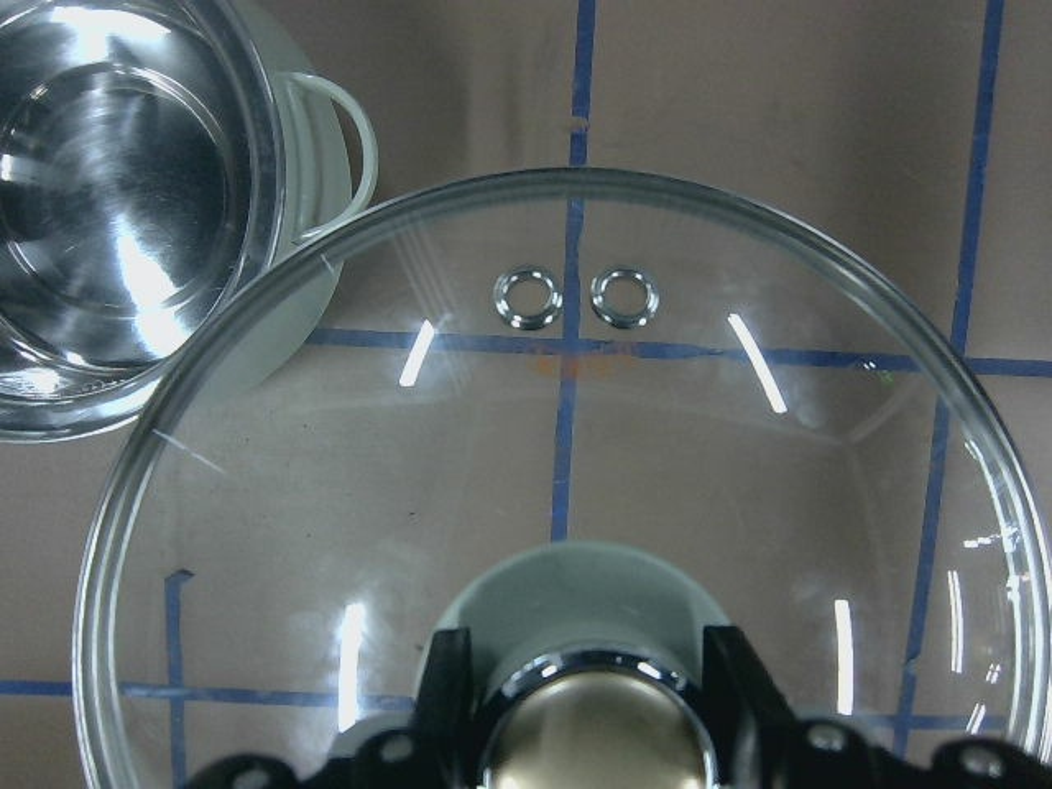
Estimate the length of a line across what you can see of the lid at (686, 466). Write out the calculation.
True size ≈ 23.0 cm
Edge pixels: (109, 485), (1015, 456)
Size in the image = sqrt((1015 - 109)^2 + (485 - 456)^2) = 906 px
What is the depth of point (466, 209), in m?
0.203
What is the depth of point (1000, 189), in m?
0.448
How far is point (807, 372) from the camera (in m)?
0.455
